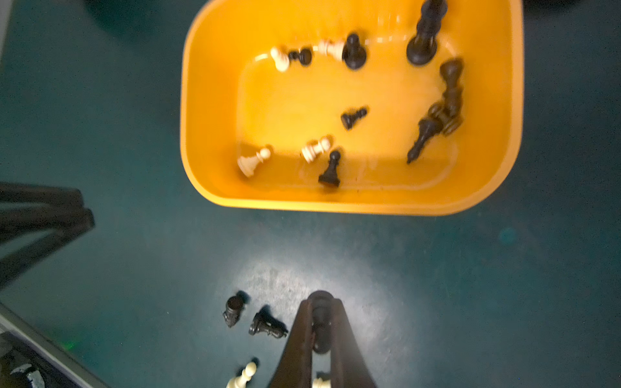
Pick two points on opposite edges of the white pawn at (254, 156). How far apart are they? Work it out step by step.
Physical size ~ 3.3 cm
Edges: (241, 170), (264, 147)
Apparent size = sqrt((264 - 241)**2 + (170 - 147)**2) = 33 px
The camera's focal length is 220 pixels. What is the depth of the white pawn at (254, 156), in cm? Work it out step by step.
Distance from the camera = focal length * physical size / apparent size = 220 * 3.3 / 33 = 22.0 cm
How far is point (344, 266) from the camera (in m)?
0.221
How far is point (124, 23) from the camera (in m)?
0.306
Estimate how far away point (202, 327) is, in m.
0.258
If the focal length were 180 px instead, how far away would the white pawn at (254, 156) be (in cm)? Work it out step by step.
Distance from the camera = focal length * physical size / apparent size = 180 * 3.3 / 33 = 18.0 cm
